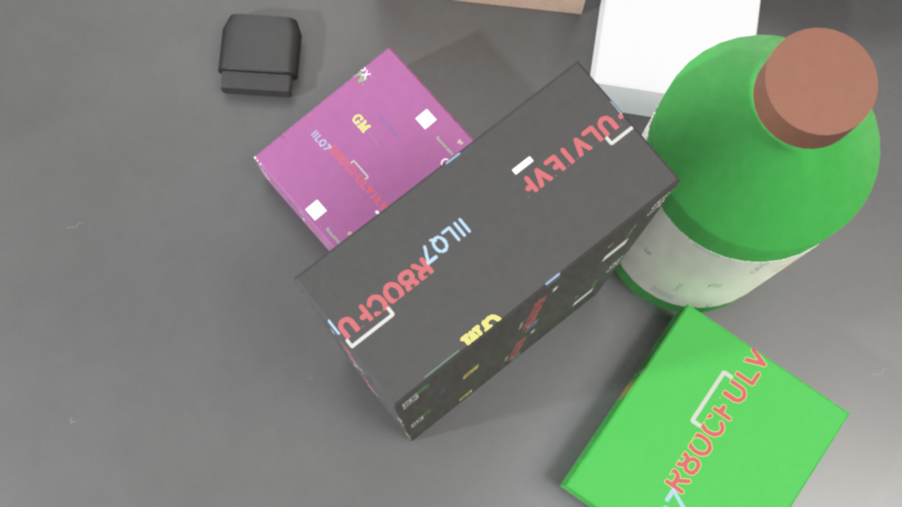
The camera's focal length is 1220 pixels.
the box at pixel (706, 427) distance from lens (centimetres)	46
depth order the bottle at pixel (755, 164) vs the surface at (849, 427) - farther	surface at (849, 427)
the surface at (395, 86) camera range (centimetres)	48
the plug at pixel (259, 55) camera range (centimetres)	50
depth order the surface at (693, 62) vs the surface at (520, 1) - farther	surface at (520, 1)
